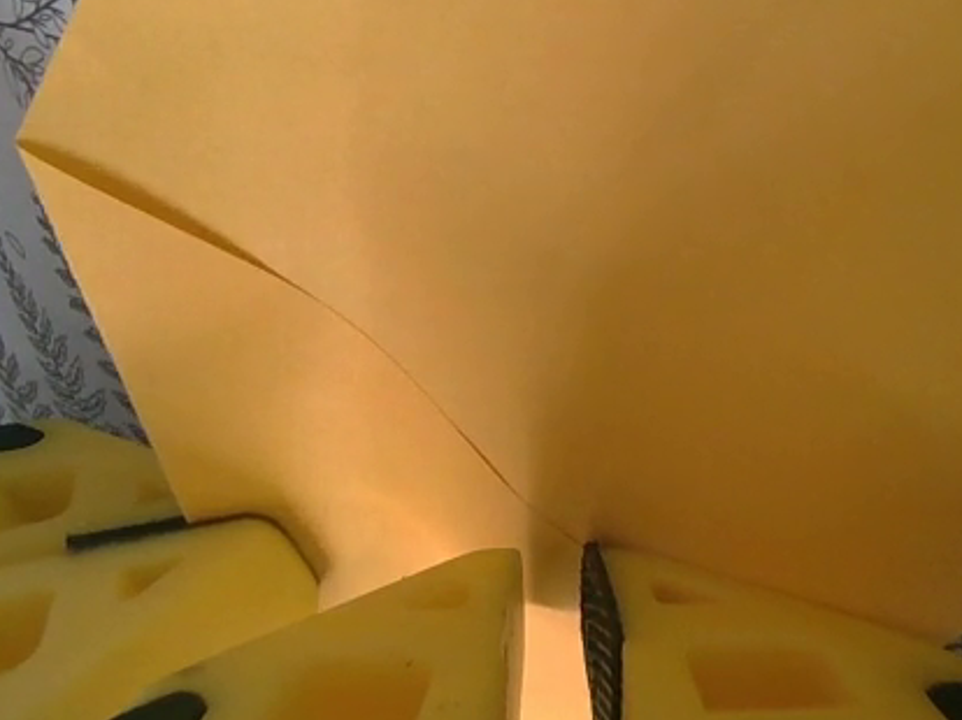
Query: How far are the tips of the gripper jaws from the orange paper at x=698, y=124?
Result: 52 mm.
